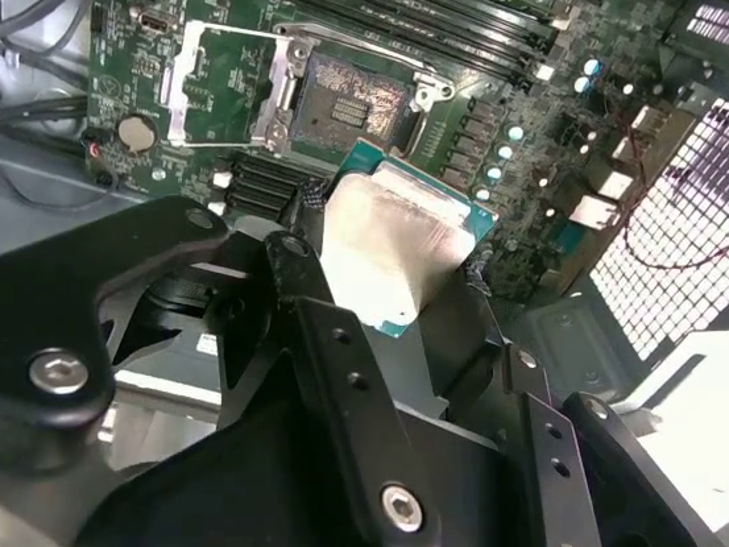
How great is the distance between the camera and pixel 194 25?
0.228 metres

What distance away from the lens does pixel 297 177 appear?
1.041ft

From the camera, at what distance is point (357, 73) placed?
0.923 ft

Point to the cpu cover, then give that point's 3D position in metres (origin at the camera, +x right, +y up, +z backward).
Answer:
(212, 86), at (-0.084, 0.104, -0.288)

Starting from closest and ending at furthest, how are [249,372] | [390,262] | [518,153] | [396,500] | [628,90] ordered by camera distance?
[396,500], [249,372], [390,262], [628,90], [518,153]

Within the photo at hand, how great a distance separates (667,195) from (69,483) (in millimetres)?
293

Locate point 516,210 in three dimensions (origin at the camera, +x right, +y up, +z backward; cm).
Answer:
(9.5, 4.0, -33.2)

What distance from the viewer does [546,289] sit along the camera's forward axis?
1.134 ft

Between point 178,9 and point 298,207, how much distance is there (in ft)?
0.638

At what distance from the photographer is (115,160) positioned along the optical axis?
31.2 cm

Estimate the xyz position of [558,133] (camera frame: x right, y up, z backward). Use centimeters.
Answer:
(11.1, 8.0, -30.4)

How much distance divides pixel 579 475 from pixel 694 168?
232 mm

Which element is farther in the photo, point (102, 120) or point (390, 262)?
point (102, 120)

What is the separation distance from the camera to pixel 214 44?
27.6 cm

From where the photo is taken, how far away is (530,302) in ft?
1.192

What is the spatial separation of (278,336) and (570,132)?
0.258 metres

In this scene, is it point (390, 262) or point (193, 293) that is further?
point (390, 262)

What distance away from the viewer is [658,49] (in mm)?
278
